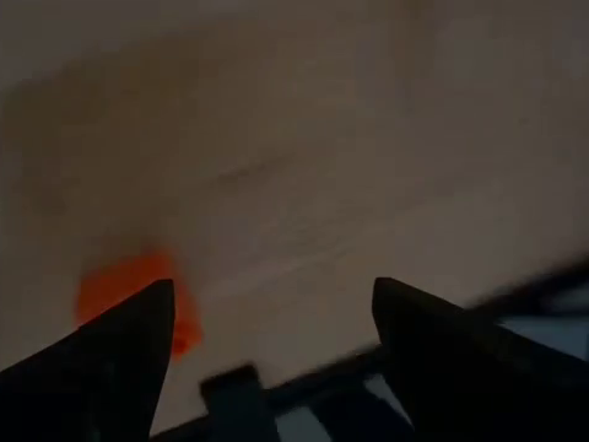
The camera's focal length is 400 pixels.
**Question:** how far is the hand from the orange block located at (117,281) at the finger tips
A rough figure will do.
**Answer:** 7 cm

